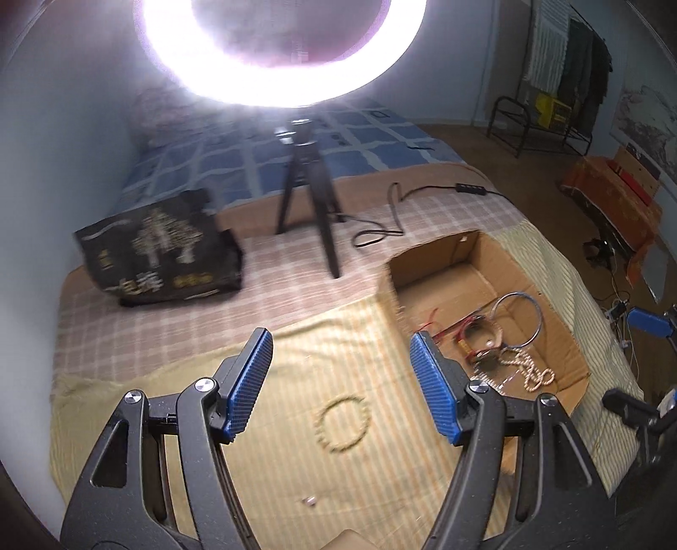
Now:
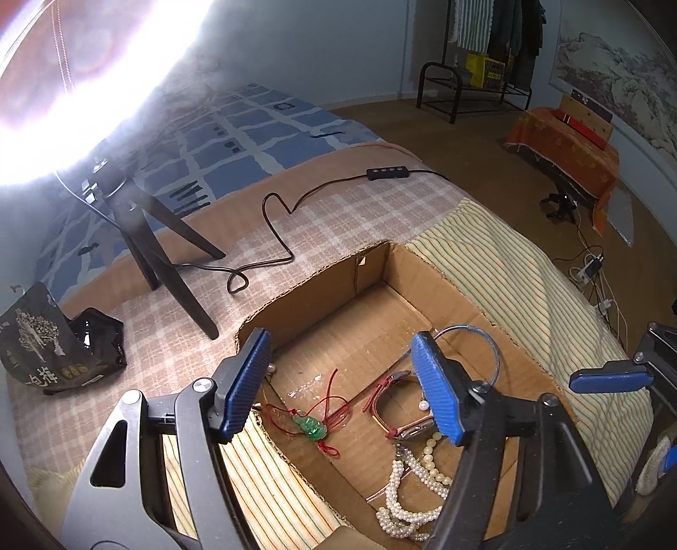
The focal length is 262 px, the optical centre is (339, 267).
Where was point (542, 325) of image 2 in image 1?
[569, 318]
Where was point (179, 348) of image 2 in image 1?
[305, 279]
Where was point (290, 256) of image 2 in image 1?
[402, 231]
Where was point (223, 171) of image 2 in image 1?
[334, 158]
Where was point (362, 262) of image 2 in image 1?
[463, 240]
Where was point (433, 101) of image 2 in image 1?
[502, 134]
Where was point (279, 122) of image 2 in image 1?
[377, 128]
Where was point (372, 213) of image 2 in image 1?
[459, 215]
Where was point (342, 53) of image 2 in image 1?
[426, 73]
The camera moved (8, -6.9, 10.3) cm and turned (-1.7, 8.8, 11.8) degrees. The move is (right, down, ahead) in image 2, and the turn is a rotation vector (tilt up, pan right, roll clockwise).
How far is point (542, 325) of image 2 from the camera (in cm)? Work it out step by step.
Same point in image 1: (569, 318)
Lens distortion: too large to triangulate
Estimated depth ≈ 23.3 cm
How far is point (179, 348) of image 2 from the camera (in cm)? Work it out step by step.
Same point in image 1: (305, 279)
Lens distortion: too large to triangulate
Estimated depth ≈ 23.6 cm
